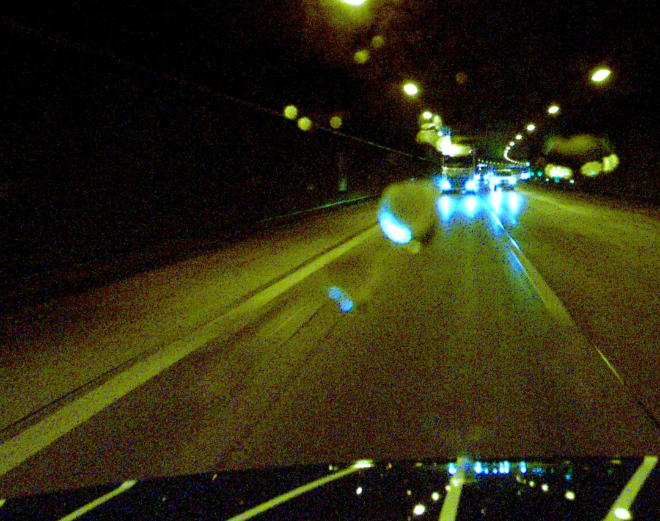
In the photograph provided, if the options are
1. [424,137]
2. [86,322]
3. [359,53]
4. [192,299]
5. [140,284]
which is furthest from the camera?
[424,137]

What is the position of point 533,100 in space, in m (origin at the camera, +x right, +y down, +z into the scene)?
(11.00, -8.61, 28.16)

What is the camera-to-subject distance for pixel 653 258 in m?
9.50

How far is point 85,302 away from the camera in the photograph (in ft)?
29.0

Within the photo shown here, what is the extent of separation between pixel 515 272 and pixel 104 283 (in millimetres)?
6376

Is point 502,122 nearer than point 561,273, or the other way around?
point 561,273

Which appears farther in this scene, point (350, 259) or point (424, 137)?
point (424, 137)

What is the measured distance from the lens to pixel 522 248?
11.7m

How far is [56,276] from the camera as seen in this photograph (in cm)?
1001

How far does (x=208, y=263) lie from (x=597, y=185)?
113 feet

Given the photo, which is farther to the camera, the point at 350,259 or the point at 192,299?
the point at 350,259

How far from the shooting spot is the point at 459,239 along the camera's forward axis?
14009 mm

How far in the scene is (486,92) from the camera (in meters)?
25.8

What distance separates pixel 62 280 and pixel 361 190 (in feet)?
82.3

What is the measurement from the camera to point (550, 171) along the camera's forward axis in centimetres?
6395

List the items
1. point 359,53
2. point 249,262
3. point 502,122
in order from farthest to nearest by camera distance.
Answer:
point 502,122
point 359,53
point 249,262

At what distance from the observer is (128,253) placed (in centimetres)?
1181

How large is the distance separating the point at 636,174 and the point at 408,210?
564 inches

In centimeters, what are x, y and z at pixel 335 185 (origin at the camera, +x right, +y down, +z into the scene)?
(32, -362, 2768)

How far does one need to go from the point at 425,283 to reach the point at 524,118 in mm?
27890

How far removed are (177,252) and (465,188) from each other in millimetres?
32045

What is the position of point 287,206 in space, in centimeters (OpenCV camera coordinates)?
(-143, -196, 2082)

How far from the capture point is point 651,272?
831cm
